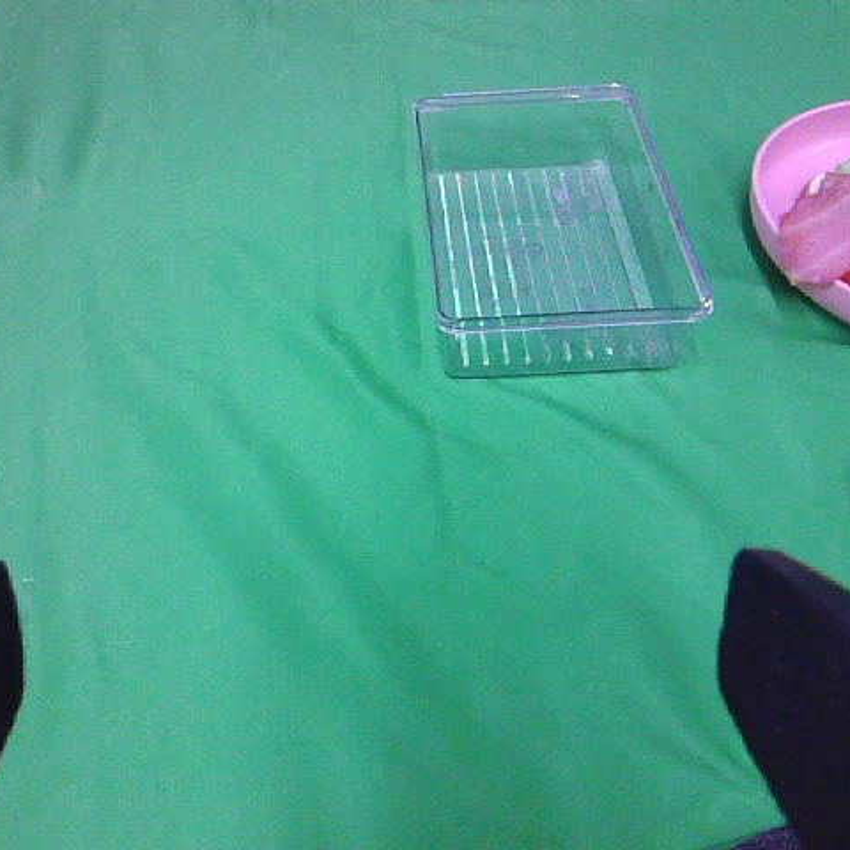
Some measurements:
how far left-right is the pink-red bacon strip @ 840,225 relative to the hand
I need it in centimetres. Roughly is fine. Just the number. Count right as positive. 25
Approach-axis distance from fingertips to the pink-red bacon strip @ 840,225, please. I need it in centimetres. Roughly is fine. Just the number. 35
